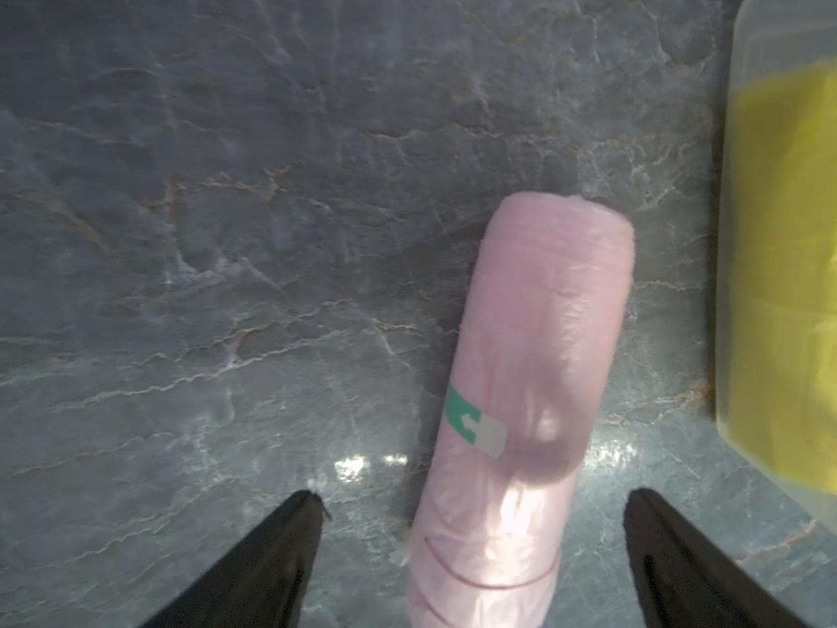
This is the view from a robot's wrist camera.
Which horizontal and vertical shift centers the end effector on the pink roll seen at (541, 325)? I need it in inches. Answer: right by 0.8 and up by 1.7
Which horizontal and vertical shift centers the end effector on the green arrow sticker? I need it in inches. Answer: right by 0.2 and up by 0.5
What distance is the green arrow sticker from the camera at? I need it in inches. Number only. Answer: 4.0
